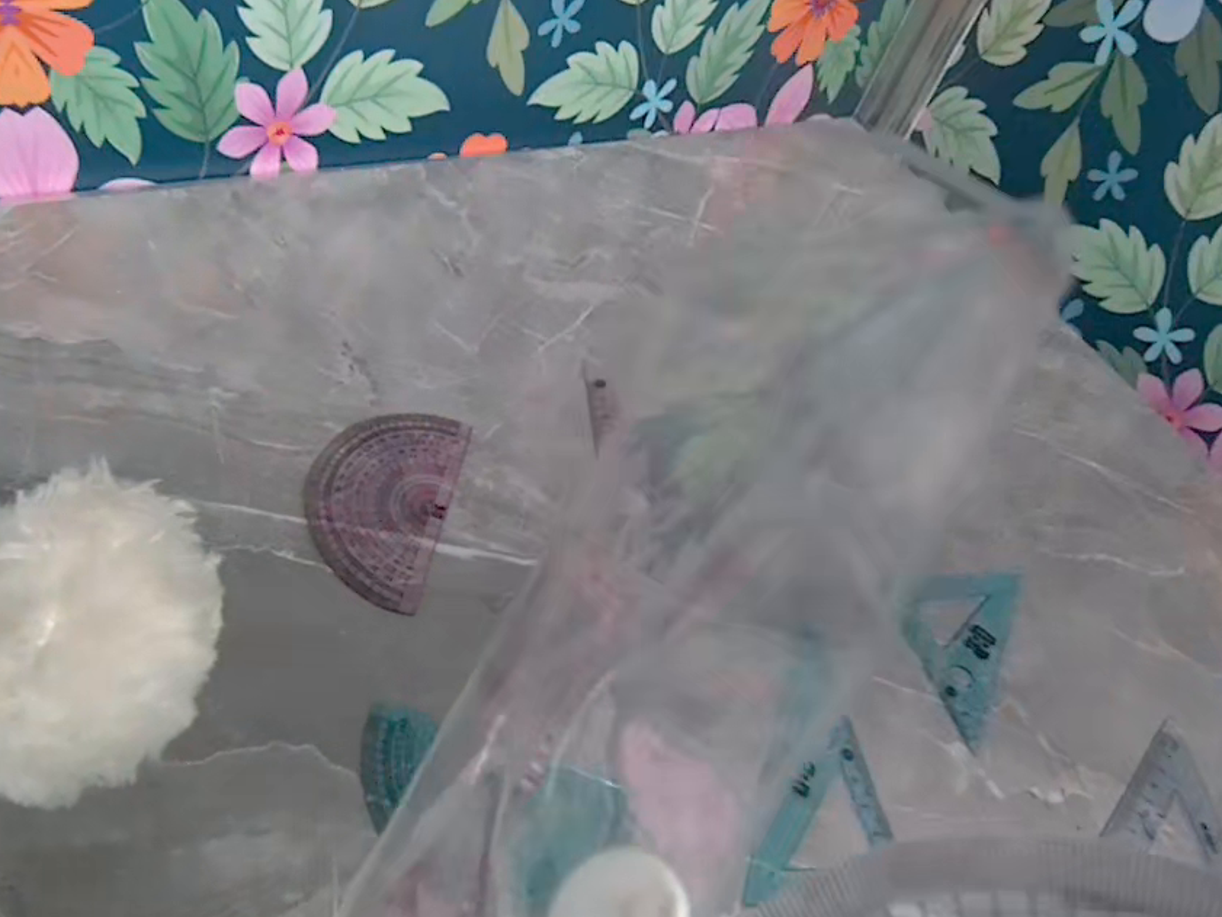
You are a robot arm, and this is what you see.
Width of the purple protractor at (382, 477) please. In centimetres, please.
Something like 5.7 cm.

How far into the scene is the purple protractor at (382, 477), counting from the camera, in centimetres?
I'd estimate 40.5 cm.

